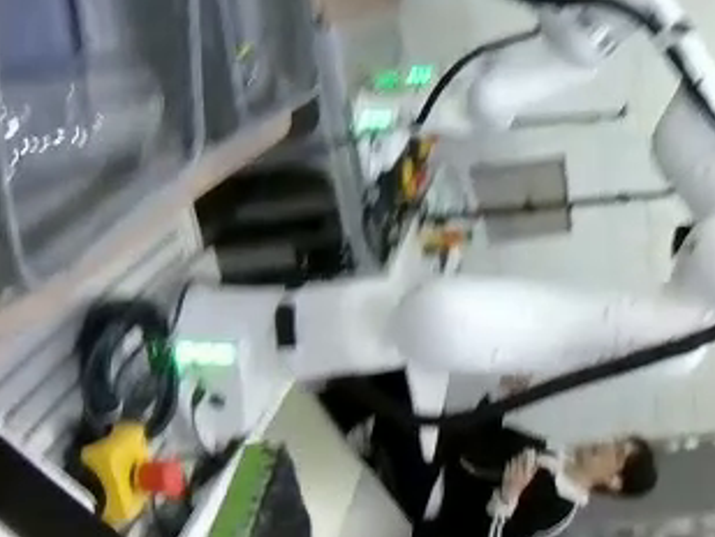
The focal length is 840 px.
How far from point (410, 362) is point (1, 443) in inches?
17.92

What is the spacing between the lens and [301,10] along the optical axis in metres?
0.958

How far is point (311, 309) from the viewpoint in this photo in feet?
3.140

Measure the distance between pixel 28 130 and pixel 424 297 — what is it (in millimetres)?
491

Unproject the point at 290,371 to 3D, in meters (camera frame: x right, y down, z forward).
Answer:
(-0.080, 0.120, 0.976)

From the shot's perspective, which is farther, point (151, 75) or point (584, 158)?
point (584, 158)

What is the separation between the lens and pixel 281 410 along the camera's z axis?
115.6cm

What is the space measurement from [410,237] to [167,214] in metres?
1.580

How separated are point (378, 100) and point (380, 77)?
0.235m

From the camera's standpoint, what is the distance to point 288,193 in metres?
2.588

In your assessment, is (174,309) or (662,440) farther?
(662,440)

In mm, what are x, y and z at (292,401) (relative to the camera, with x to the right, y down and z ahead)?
(-95, 189, 1184)

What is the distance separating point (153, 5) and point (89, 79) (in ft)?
0.263

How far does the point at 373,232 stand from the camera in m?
2.099

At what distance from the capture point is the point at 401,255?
2.213m

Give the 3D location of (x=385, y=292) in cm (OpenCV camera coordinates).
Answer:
(3.1, 2.8, 96.3)

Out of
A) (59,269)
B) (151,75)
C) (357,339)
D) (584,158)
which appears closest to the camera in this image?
(59,269)

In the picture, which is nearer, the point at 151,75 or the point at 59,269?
the point at 59,269

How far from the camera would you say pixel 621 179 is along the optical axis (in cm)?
355.9

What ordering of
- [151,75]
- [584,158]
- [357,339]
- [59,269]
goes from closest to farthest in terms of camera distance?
1. [59,269]
2. [151,75]
3. [357,339]
4. [584,158]

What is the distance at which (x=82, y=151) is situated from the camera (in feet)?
1.875

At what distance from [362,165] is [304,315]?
1.095 metres

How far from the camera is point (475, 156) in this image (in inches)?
124.69
